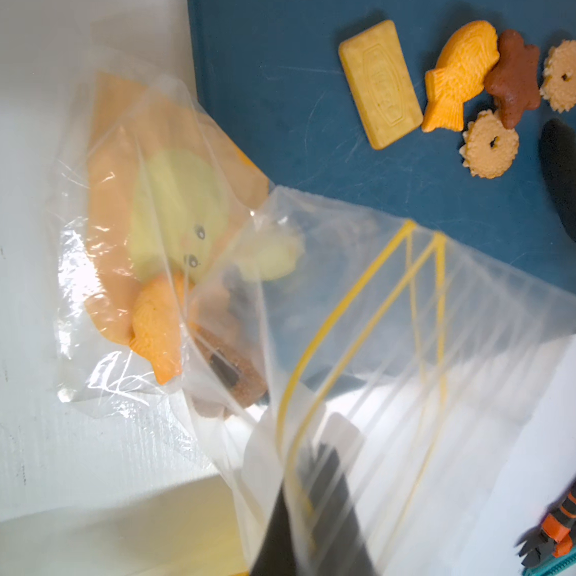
**To tow the orange fish cookie toward the nearer side edge of the picture, do you pull it right?**
no

**For someone standing behind the camera and looking the same way, is the orange fish cookie to their left or right?**
left

